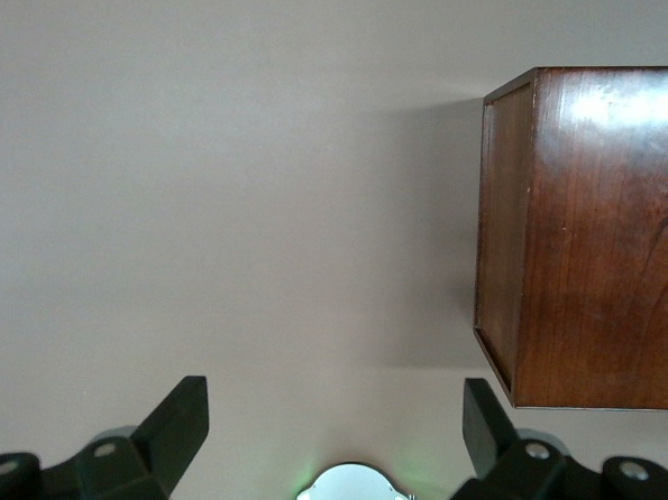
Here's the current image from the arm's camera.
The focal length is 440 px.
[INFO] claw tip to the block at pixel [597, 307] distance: 14.3 inches
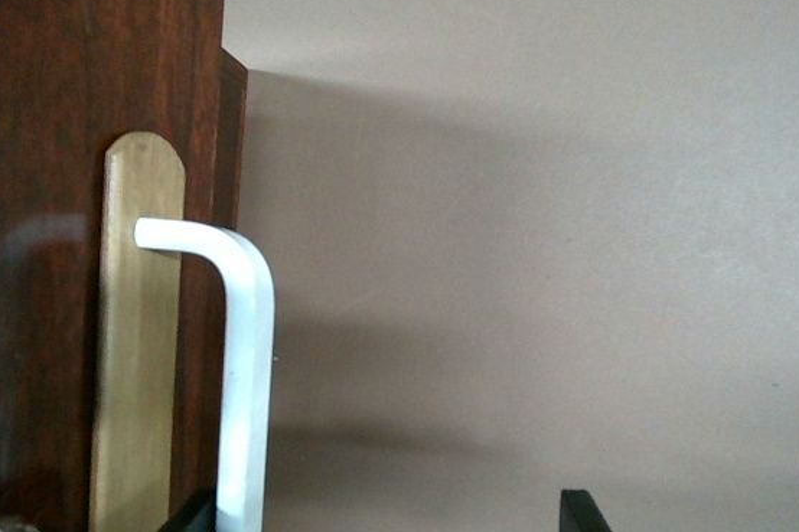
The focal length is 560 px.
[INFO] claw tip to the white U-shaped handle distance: 3.5 inches
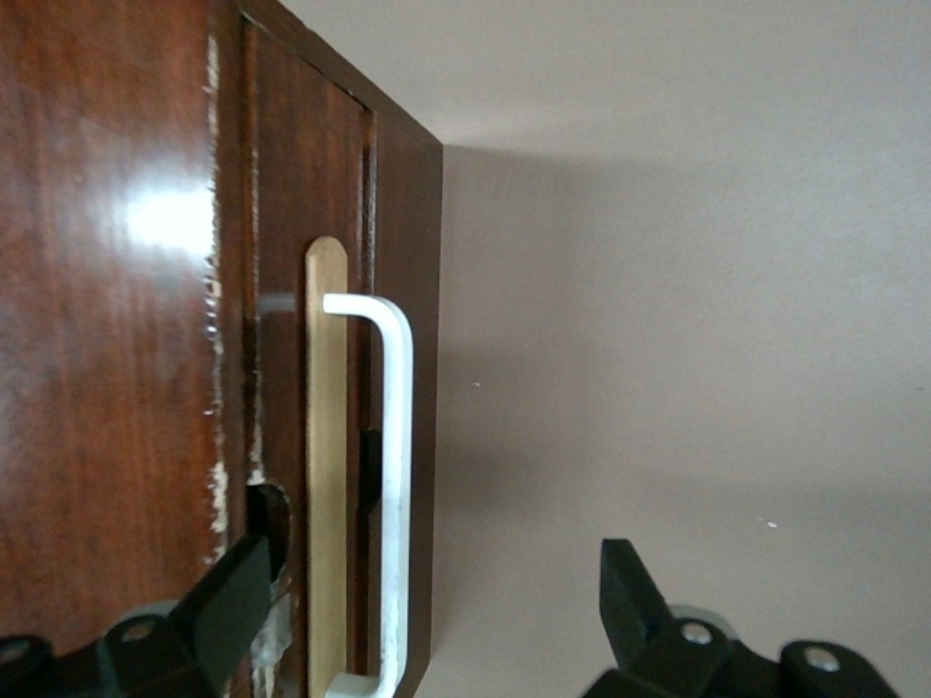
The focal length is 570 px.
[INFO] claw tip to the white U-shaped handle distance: 3.5 inches
